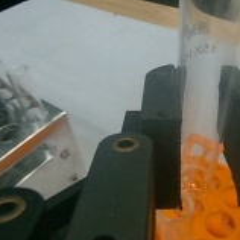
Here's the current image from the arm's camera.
Does pixel [38, 47] appear deeper in the image than pixel [81, 0]?
a) No
b) Yes
=> a
Does pixel [31, 8] appear deeper in the image than pixel [237, 105]?
a) No
b) Yes
=> b
Does pixel [78, 28] appear deeper in the image than pixel [108, 6]?
a) No
b) Yes
=> a
Range to pixel [167, 20]?
a) 1012 mm
b) 548 mm
c) 1870 mm
d) 297 mm
=> b
How far apart are pixel [31, 8] and pixel [38, 47] in real space, point to point?
a) 95 mm
b) 157 mm
c) 57 mm
=> b
what's the real distance pixel [108, 6] to pixel [78, 28]
a) 124 mm
b) 238 mm
=> a
